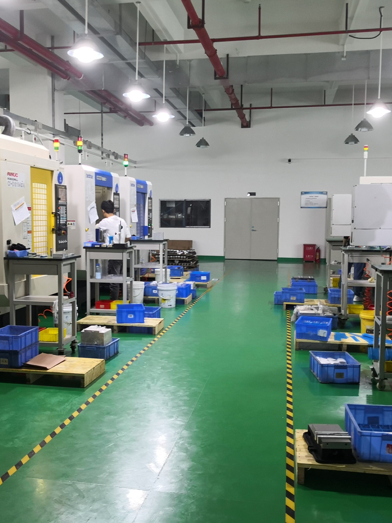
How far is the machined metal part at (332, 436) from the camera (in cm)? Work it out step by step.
Endpoints: (310, 436), (350, 436)
True size ≈ 23.5 cm
Size in the image = 350 - 310 = 40 px
Focal length ≈ 540 px
Depth = focal length · true size / size in the image = 540 · 23.5 / 40 = 317.2 cm
